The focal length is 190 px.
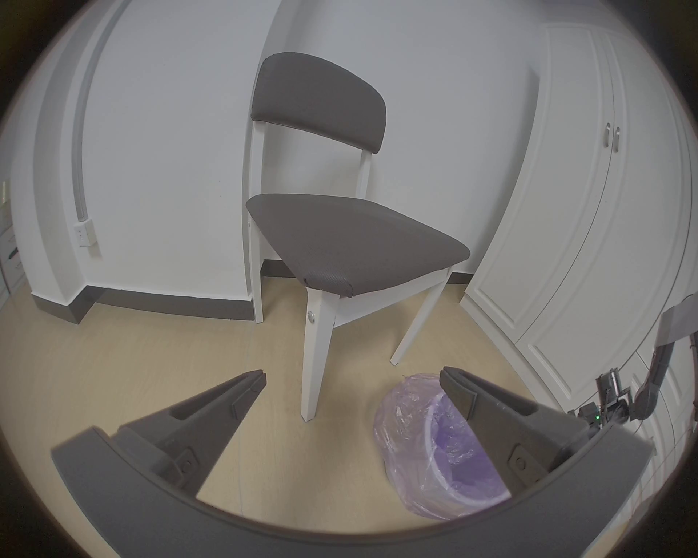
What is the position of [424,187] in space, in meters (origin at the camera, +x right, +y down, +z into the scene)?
(0.358, -0.432, 0.786)

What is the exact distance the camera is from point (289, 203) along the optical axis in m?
0.34

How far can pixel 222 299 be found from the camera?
54.5cm

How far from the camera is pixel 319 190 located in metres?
0.70

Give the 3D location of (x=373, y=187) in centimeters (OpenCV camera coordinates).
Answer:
(11.0, -39.0, 74.5)

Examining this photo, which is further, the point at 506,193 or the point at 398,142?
the point at 506,193

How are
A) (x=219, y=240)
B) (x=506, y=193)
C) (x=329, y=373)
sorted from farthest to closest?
(x=506, y=193)
(x=329, y=373)
(x=219, y=240)

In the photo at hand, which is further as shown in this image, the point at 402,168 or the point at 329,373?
the point at 402,168

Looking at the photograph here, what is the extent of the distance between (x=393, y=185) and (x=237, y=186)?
0.62 metres

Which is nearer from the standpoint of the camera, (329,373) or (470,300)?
(329,373)

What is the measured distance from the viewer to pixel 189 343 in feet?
1.55

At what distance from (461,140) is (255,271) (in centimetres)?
104.2

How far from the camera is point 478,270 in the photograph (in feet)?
2.86

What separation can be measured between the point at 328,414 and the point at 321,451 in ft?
0.31

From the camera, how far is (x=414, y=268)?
0.22m

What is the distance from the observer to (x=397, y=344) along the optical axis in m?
0.68

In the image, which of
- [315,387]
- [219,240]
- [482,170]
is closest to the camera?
[315,387]

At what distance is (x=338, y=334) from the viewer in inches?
26.20

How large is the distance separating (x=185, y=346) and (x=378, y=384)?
61.8 centimetres

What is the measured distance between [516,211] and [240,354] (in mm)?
1228

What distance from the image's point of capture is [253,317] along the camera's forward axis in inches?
24.04

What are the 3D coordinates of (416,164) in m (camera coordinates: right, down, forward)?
(0.302, -0.507, 0.717)

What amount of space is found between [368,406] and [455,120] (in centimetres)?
117.1
